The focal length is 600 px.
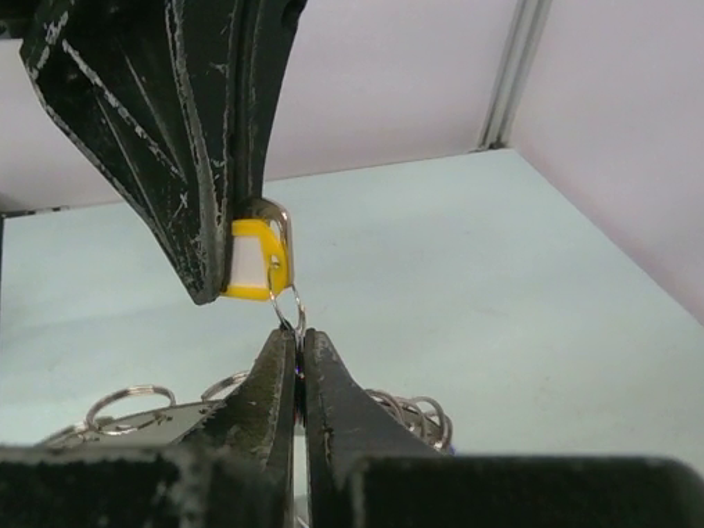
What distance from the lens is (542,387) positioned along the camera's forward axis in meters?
0.58

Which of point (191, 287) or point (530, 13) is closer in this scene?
point (191, 287)

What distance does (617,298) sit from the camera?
0.69 meters

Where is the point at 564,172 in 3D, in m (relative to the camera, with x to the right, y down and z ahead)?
(0.288, -0.125, 0.841)

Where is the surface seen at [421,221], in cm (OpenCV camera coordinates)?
(8.5, -5.3, 75.5)

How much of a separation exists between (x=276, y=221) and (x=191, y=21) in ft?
0.17

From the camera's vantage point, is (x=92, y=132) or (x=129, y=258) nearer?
(x=92, y=132)

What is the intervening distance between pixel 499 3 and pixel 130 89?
0.78 m

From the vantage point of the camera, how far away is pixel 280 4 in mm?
144

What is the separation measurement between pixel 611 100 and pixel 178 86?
72.2 centimetres

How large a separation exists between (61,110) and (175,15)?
0.189 ft

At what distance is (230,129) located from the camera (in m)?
0.15

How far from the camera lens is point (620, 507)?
34 mm

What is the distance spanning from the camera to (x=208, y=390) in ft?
1.73

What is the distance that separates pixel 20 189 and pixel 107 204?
131 millimetres

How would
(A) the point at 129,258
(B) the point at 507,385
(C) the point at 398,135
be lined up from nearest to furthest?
(B) the point at 507,385 < (A) the point at 129,258 < (C) the point at 398,135

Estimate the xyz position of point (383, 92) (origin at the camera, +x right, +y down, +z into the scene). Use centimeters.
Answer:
(4.2, -24.1, 84.6)

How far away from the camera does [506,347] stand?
0.61 m

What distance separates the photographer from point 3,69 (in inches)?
25.06

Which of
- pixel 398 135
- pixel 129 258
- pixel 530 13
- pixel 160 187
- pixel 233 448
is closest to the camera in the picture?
pixel 233 448

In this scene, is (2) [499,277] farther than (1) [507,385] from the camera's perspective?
Yes

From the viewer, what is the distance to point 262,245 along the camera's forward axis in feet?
0.51

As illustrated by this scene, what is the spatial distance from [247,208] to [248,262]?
0.57 inches
